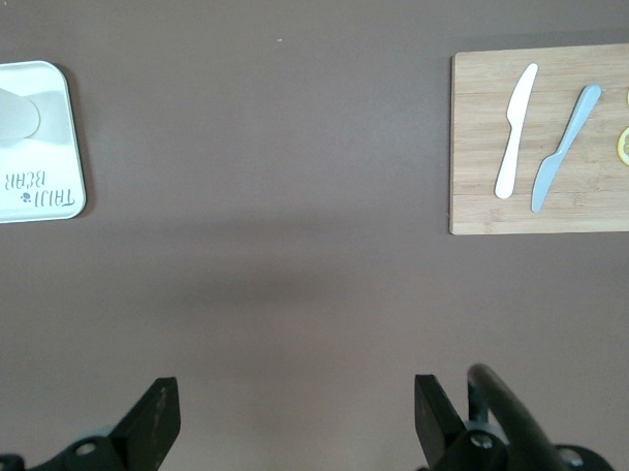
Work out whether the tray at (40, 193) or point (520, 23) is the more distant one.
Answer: the tray at (40, 193)
